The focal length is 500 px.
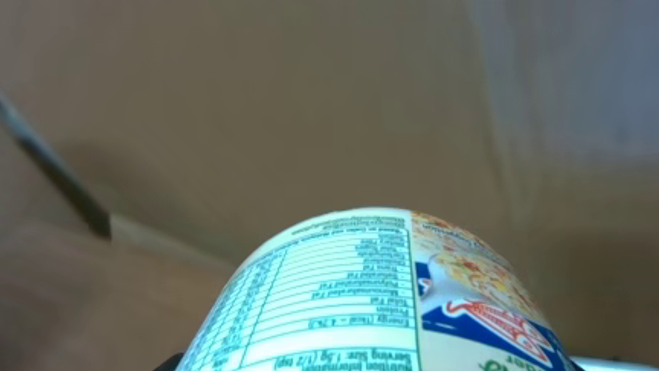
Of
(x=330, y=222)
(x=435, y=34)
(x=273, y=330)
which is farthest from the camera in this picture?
(x=435, y=34)

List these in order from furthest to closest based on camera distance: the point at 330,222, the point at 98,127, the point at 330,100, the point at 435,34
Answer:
the point at 98,127 → the point at 330,100 → the point at 435,34 → the point at 330,222

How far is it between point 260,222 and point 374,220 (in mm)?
280

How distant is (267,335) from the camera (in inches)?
2.73

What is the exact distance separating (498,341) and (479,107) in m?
0.127

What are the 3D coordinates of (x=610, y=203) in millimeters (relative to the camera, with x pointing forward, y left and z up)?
(170, -102, -7)

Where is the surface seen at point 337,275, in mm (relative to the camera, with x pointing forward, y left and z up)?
(76, -1, -14)

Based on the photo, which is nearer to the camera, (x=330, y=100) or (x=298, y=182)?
(x=330, y=100)

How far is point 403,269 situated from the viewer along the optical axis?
0.077 meters

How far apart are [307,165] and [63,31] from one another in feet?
0.669

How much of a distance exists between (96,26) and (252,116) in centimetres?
12.3

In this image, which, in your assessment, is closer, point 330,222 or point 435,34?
point 330,222

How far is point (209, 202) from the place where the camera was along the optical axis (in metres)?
0.394

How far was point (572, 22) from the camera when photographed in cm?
13.9

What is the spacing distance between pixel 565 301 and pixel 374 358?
190 millimetres

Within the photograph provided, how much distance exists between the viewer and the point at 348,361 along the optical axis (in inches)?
2.40

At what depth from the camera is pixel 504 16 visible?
15.2cm

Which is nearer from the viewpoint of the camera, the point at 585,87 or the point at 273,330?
the point at 273,330

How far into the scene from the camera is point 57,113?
18.73 inches

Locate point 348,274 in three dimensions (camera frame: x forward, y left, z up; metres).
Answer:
(0.076, -0.003, -0.014)

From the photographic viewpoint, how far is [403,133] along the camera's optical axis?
0.213 meters

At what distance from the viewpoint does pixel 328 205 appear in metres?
0.290

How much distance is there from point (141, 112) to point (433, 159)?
23.5 centimetres
